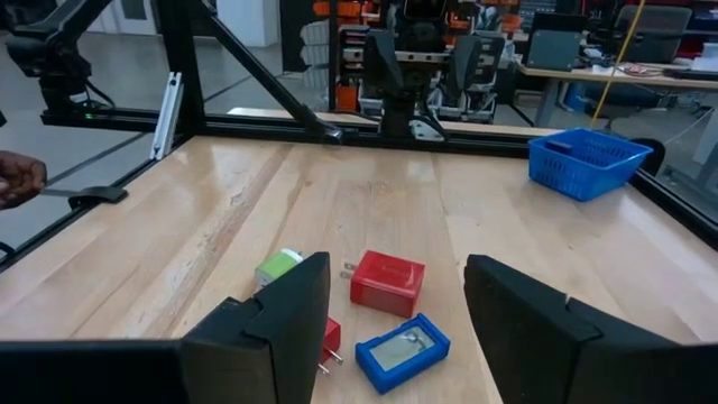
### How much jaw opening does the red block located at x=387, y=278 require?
~5.5cm.

